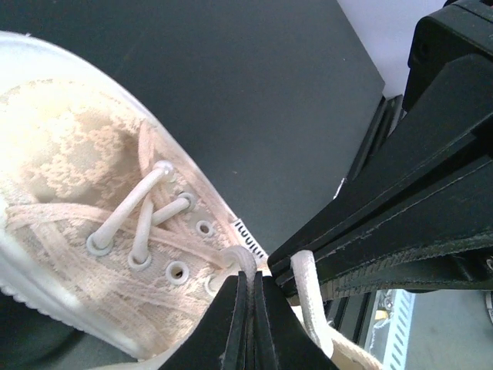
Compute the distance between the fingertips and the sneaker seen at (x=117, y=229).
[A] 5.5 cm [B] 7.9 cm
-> [A]
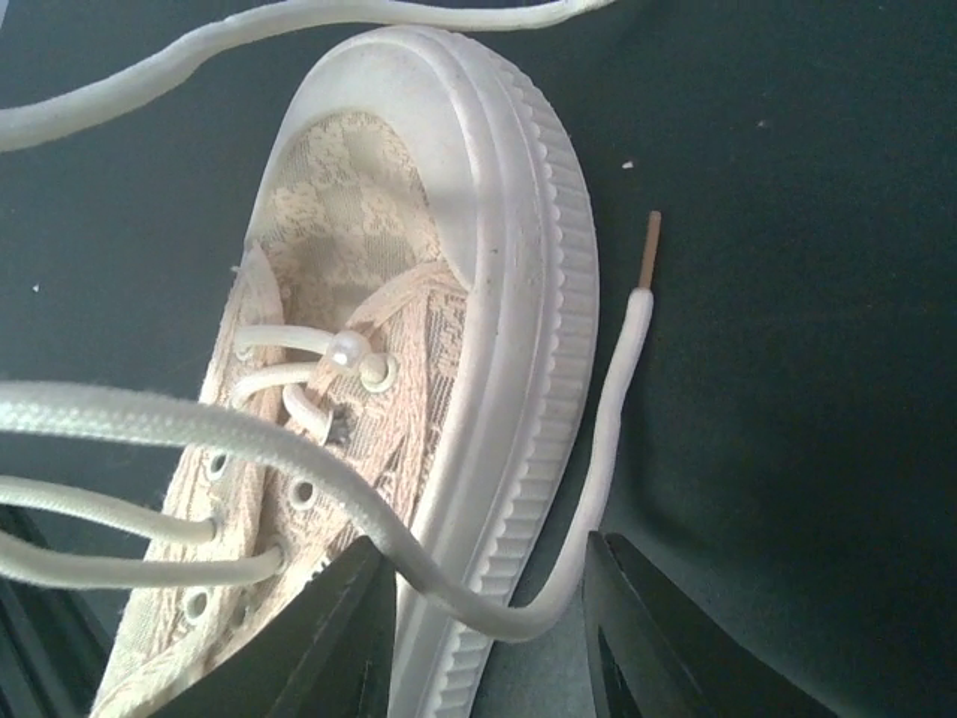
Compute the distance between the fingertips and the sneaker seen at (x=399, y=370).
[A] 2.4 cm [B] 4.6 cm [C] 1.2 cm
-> [B]
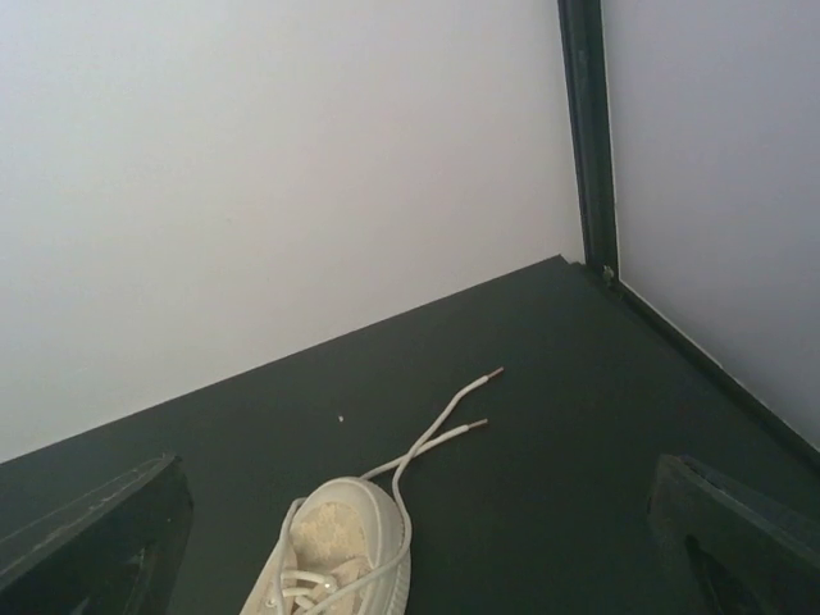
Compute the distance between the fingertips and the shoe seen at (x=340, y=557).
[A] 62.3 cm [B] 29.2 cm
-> [B]
